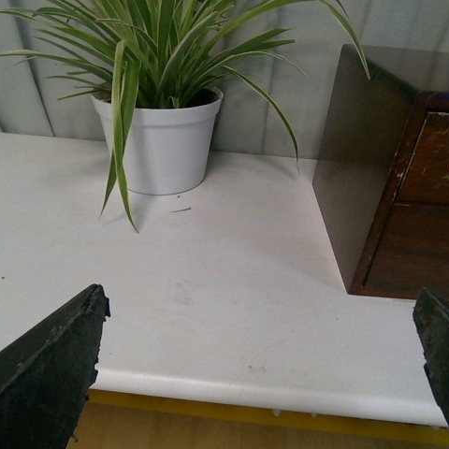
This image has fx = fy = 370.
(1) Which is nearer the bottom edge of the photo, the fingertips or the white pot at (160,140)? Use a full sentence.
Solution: The fingertips are closer to the bottom edge than the white pot at (160,140).
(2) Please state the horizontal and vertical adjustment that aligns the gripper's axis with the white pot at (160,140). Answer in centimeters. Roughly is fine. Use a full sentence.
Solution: The in-plane displacement from the gripper axis to the white pot at (160,140) amounts to 9 cm left and 7 cm down.
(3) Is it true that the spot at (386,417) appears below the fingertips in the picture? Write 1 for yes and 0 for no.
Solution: 1.
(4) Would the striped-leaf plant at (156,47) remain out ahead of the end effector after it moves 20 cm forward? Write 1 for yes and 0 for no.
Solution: 1
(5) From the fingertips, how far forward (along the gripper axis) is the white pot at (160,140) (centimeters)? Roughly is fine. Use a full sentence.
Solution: The gripper's remaining advance to be level with the white pot at (160,140) is 40 cm.
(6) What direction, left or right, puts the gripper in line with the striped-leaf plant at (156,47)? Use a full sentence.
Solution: To center on the striped-leaf plant at (156,47), the arm must translate left.
